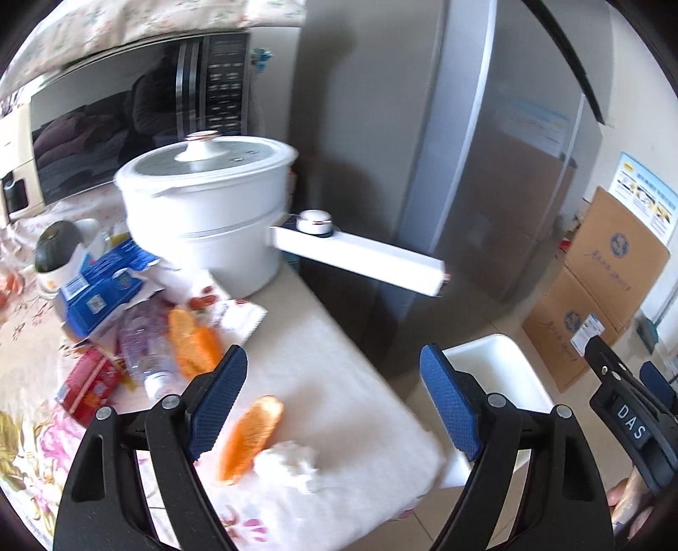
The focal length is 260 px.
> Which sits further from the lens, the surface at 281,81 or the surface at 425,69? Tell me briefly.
The surface at 281,81 is the farther one.
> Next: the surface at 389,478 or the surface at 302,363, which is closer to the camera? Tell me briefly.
The surface at 389,478.
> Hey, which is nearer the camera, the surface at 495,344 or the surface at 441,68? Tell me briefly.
The surface at 441,68.
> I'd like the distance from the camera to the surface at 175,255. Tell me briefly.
24.3 centimeters, roughly.
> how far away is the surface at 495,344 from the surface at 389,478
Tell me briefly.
roughly 33.3 centimeters
